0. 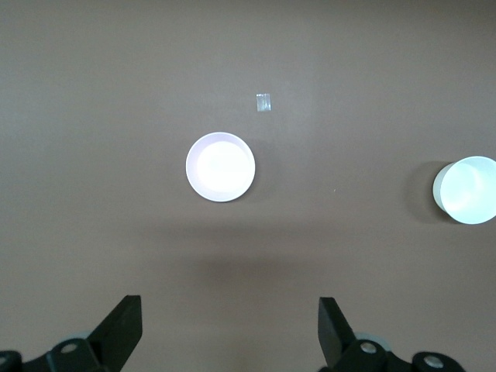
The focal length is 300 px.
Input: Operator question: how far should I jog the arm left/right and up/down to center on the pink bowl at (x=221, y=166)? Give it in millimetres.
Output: left 44, then up 70
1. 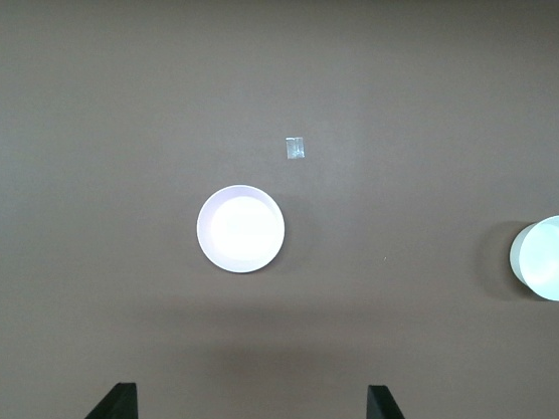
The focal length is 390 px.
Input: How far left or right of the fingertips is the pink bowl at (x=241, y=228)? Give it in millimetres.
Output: left 45
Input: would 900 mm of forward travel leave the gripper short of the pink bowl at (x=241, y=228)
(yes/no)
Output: no
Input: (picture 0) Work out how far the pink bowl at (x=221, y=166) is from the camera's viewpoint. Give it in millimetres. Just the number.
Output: 551
